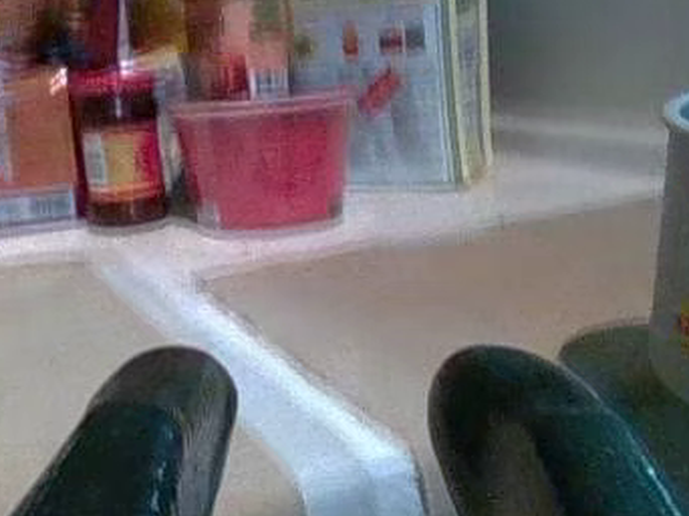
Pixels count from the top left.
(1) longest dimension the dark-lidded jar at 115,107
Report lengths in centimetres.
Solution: 11 cm
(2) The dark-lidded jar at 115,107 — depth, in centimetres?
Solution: 57 cm
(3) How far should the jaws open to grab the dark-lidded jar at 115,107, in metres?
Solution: 0.06 m
